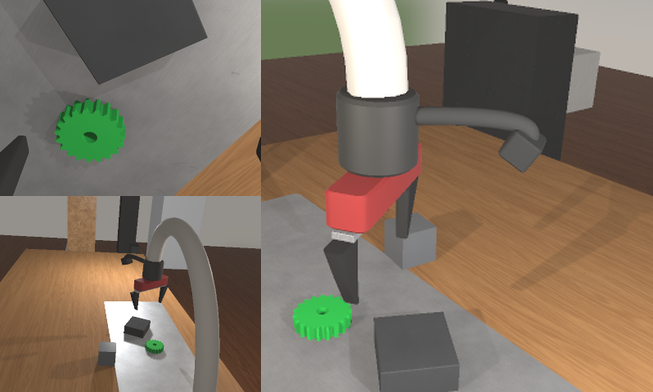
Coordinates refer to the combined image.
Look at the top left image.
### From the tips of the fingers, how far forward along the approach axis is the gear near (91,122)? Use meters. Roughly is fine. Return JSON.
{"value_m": 0.09}

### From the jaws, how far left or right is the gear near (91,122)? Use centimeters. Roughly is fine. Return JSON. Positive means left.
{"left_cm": 3}

